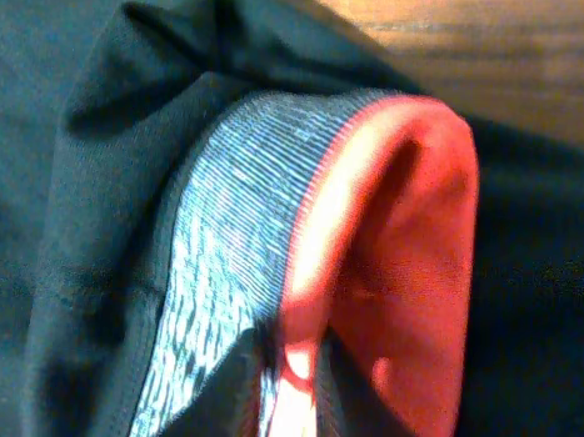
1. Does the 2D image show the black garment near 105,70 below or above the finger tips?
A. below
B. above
B
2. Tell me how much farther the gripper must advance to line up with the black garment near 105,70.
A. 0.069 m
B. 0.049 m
B
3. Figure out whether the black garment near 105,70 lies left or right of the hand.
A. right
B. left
B
